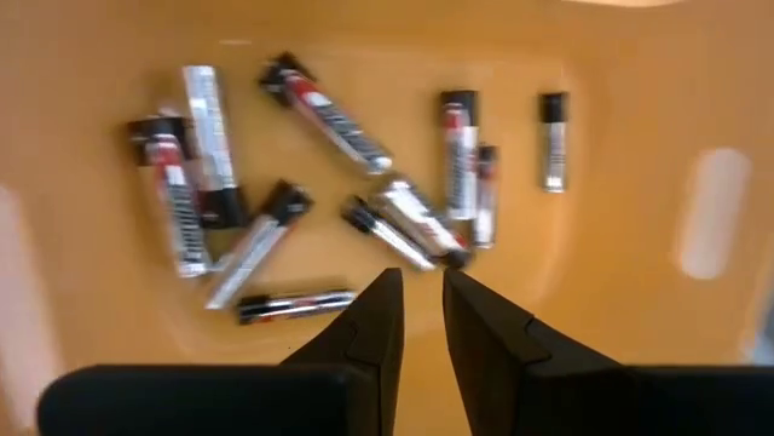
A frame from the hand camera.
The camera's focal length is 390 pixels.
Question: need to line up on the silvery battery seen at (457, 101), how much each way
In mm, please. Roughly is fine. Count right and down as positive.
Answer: [16, -48]

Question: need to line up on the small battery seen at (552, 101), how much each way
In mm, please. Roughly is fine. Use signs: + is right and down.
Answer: [60, -47]

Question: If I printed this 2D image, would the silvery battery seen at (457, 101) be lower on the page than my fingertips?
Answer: no

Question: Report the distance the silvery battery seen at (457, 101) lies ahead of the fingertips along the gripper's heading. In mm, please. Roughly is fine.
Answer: 62

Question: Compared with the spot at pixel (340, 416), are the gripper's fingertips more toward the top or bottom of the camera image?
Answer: top

